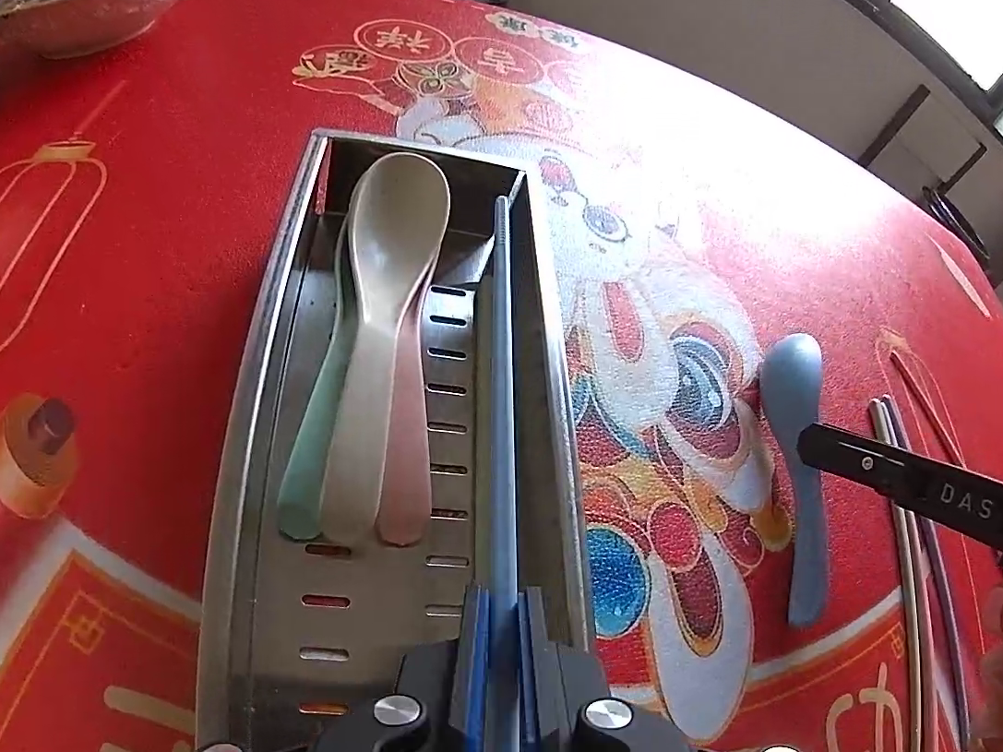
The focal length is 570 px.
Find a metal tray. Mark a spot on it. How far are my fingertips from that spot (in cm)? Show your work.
Where the fingertips would meet: pixel (498, 604), depth ~ 13.1 cm
Metal tray: pixel (285, 606), depth ~ 15.5 cm
Ahead = object depth - fingertip depth = 15.5 - 13.1 = 2.4 cm
Right of the fingertips ~ -6.2 cm
Down from the fingertips ~ 0.9 cm
Straight-line distance = sqrt(ahead**2 + right**2 + down**2) = sqrt(2.4**2 + (-6.2)**2 + 0.9**2) = 6.7 cm
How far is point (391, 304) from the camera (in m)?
0.180
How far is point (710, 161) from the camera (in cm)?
36.6
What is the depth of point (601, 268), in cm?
26.4
